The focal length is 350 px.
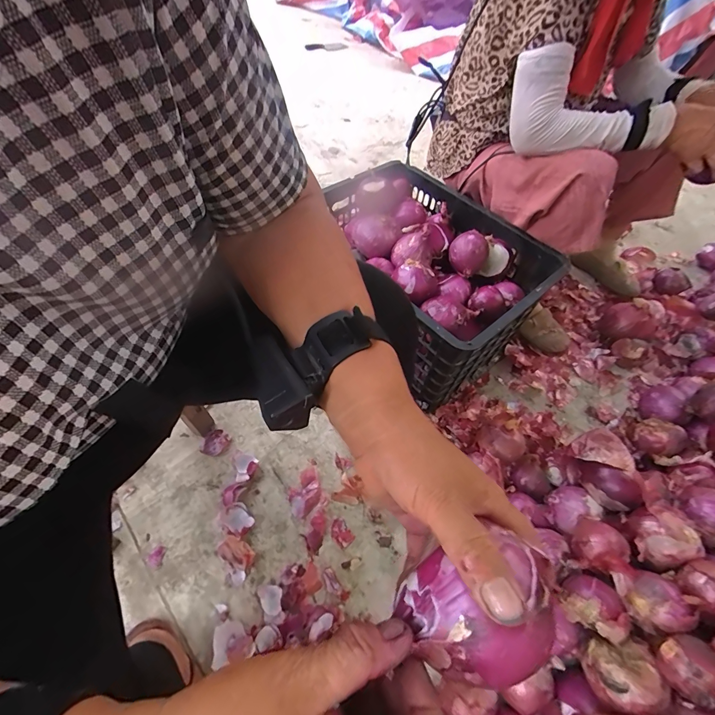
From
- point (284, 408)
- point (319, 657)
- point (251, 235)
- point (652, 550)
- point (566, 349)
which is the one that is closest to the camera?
point (319, 657)

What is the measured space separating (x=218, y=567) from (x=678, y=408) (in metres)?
0.961

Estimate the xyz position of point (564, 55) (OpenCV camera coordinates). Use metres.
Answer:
(0.318, -0.463, 0.538)

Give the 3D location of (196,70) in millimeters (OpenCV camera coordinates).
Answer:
(-88, -156, 191)

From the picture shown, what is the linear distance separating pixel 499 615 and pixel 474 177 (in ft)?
2.764

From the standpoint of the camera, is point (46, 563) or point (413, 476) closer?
point (413, 476)

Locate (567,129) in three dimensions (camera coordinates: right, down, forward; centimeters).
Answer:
(35.1, -38.1, 58.6)

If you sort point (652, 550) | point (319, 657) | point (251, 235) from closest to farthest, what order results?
point (319, 657), point (251, 235), point (652, 550)

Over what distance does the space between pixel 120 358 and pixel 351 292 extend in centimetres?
17.2

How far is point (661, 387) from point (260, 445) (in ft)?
2.948

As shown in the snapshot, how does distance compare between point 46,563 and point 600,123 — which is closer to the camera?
point 46,563

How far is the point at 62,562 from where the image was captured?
1.045 feet

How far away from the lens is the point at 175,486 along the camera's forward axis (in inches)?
26.59

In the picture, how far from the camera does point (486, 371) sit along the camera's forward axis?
855mm

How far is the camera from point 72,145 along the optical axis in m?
0.166

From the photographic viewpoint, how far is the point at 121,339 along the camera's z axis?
0.248m

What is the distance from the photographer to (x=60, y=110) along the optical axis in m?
0.156

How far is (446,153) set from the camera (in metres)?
0.832

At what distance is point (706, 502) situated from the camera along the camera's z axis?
55.6 cm

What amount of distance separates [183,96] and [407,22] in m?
2.323

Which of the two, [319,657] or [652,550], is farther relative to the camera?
[652,550]

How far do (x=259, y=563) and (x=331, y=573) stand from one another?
127 mm

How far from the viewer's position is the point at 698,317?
3.034 ft
